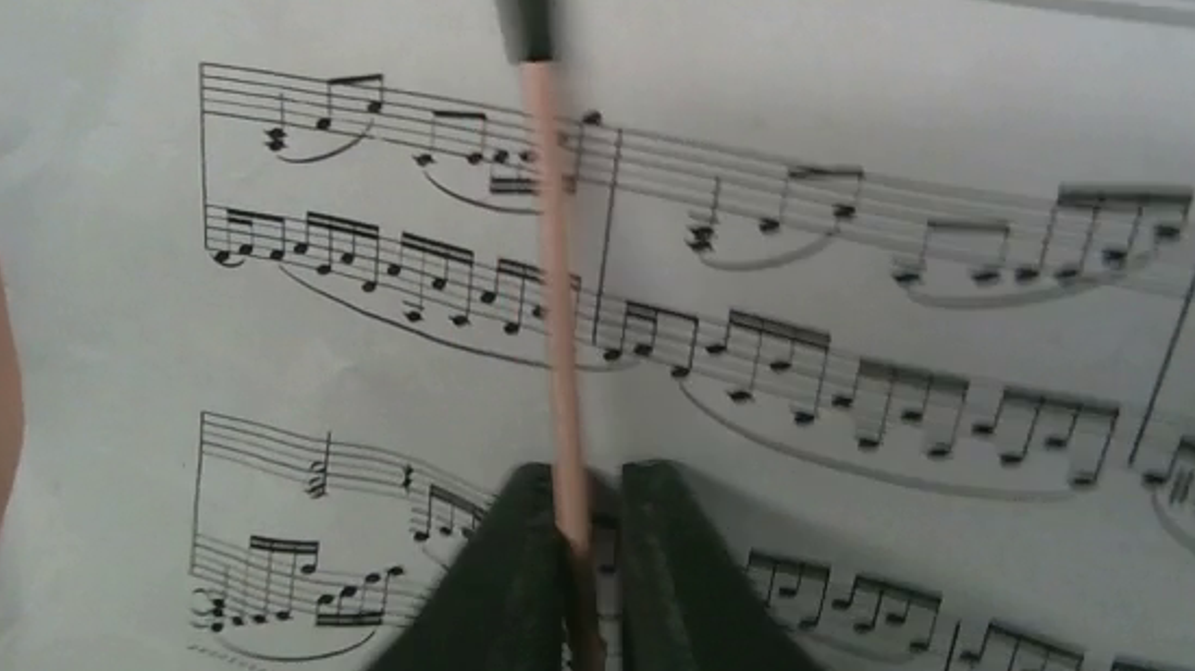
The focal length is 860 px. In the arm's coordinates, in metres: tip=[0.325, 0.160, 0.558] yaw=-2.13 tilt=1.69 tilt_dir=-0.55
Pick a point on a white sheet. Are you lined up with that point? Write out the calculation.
White sheet: pixel (871, 129)
Where the gripper would land if it went straight down: (593, 507)
Gap right in the picture ≈ 0.019 m
Gap up in the picture ≈ -0.009 m (as if seen from straight overhead; perspective puts the point's pixel above the landing spot)
Picture right, in the arm's axes = (cos(yaw), sin(yaw)) = (cos(-2.13), sin(-2.13)) = (-0.531, -0.848)
Picture up, in the arm's axes = (-sin(yaw), cos(yaw)) = (0.848, -0.531)
Move = gap right × picture right + gap up × picture up = 0.019 × (-0.531, -0.848) + (-0.009) × (0.848, -0.531) = (-0.018, -0.011) m
New position = tip + move = (0.325, 0.160) + (-0.018, -0.011) = (0.307, 0.149) m
Length of the move = √((-0.018)² + (-0.011)²) = 0.021 m
Lined up (within 0.02 m)? 0.021 ≥ 0.02, so no
